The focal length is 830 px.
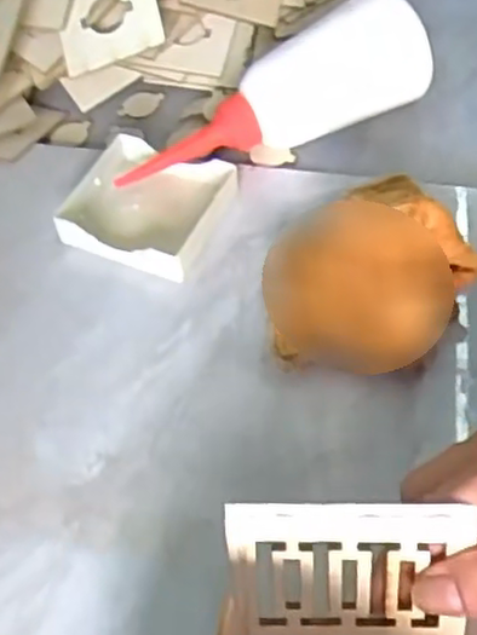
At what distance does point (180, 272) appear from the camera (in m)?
0.412

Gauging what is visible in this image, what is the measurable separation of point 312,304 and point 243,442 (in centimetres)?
6.8

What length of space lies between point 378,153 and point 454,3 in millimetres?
143

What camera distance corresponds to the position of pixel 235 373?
1.251ft

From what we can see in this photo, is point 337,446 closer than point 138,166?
Yes

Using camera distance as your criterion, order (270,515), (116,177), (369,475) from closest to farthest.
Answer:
(270,515) → (369,475) → (116,177)

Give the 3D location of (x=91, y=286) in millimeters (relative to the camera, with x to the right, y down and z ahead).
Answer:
(-75, -16, 423)

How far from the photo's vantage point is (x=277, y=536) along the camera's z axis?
0.917 ft

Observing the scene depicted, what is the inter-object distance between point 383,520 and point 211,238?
193 mm

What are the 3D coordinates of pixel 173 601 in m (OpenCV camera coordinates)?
(-0.025, 0.109, 0.323)

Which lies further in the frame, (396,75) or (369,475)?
(396,75)

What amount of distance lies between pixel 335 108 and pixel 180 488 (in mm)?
232

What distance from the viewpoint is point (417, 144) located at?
46.3cm

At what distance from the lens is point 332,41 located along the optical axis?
1.472ft

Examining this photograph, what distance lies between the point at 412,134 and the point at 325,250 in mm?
128

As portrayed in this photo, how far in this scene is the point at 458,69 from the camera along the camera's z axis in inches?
19.55

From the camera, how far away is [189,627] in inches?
12.46

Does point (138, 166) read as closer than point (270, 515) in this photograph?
No

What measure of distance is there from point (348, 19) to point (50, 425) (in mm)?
265

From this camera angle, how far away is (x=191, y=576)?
0.327 m

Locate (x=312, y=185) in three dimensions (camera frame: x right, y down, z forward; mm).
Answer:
(41, -73, 460)

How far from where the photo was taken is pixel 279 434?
0.362 meters

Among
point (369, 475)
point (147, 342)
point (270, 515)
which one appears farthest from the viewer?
point (147, 342)
